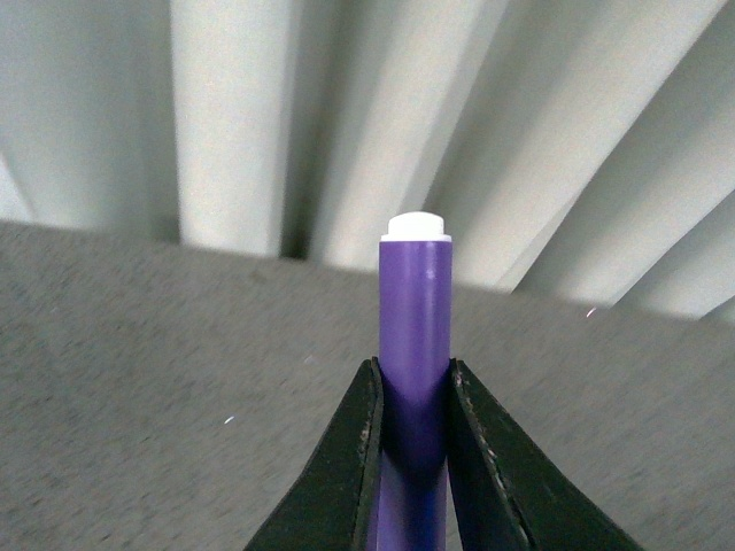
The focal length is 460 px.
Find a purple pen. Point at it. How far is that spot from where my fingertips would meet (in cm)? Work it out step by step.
Where the fingertips would meet: at (407, 378), depth ≈ 10.2 cm
Purple pen: at (415, 247), depth ≈ 8.9 cm
Forward = object depth - fingertip depth = 8.9 - 10.2 = -1.3 cm
Right of the fingertips ≈ 0.0 cm
Down from the fingertips ≈ -2.8 cm
Straight-line distance = √(forward² + right² + down²) = √((-1.3)² + 0.0² + (-2.8)²) = 3.1 cm
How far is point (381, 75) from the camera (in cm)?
30.2
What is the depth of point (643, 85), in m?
0.290
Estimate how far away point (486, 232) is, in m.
0.409
